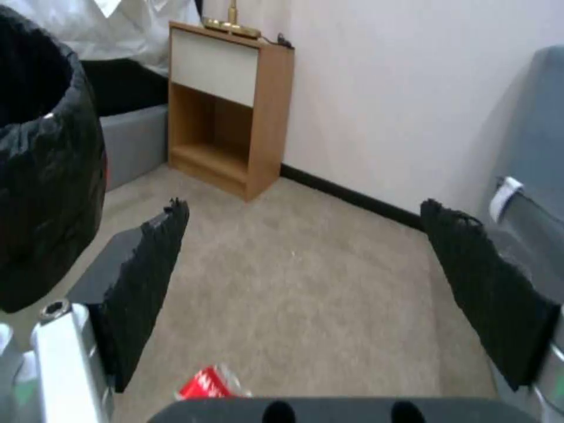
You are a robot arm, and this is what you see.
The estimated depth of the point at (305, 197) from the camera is 1240 millimetres.
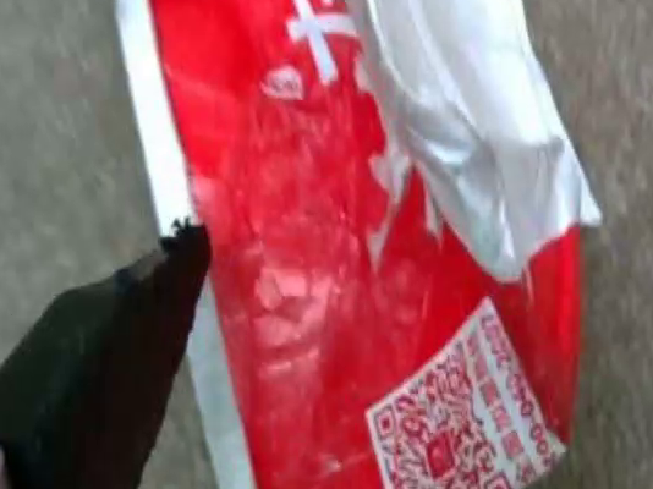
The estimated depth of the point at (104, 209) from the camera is 151 millimetres.
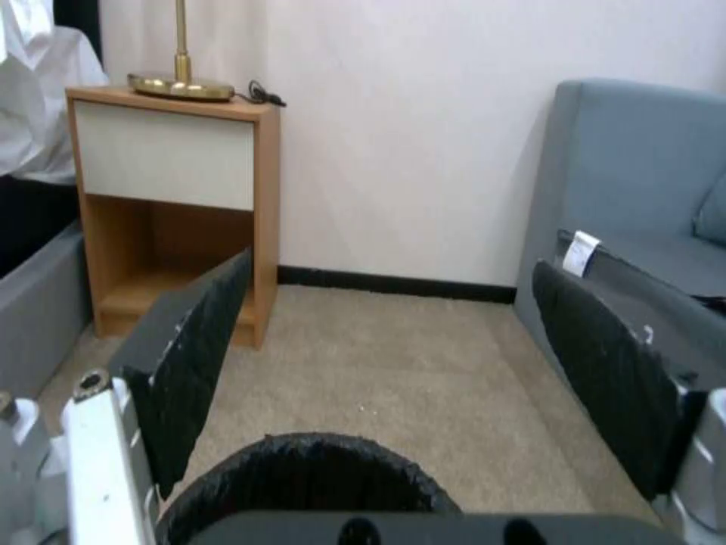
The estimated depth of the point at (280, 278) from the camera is 1225 millimetres.
